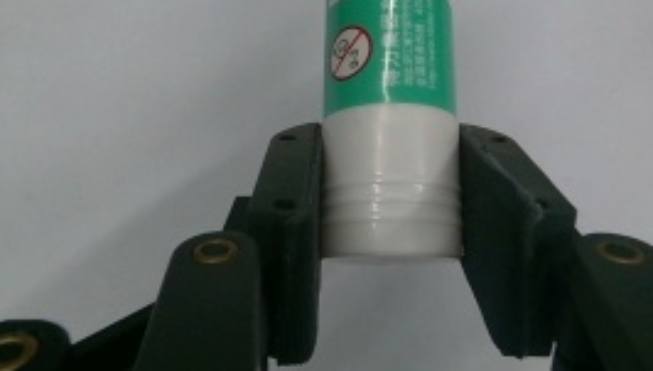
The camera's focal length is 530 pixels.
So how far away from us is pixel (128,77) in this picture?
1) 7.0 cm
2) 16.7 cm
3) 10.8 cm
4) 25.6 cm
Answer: 2
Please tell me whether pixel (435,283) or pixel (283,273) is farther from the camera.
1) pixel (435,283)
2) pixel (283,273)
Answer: 1
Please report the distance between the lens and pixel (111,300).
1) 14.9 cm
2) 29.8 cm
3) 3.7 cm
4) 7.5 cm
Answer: 1
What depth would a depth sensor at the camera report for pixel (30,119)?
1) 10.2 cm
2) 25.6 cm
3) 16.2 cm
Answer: 3
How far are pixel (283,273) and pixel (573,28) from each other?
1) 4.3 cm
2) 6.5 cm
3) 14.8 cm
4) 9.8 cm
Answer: 3
